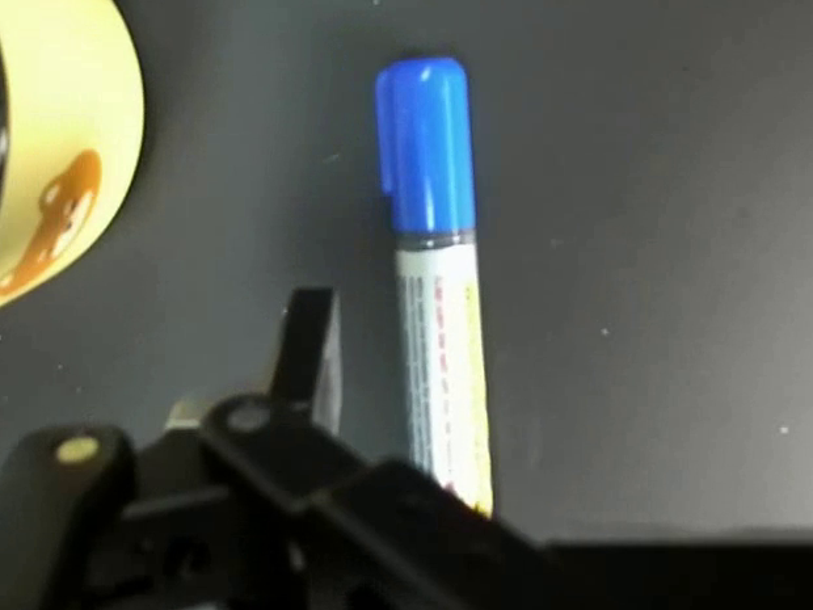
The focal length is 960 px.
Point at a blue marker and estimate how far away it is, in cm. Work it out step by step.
Location: (425, 165)
Edge pixels: (400, 289), (478, 284)
Apparent size = √((478 - 400)² + (289 - 284)²) = 78 px
Real size ≈ 1.7 cm
Distance from the camera = focal length × real size / apparent size = 960 × 1.7 / 78 = 20.9 cm
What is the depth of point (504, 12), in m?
0.21
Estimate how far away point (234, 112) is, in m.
0.22
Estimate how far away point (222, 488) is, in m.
0.11
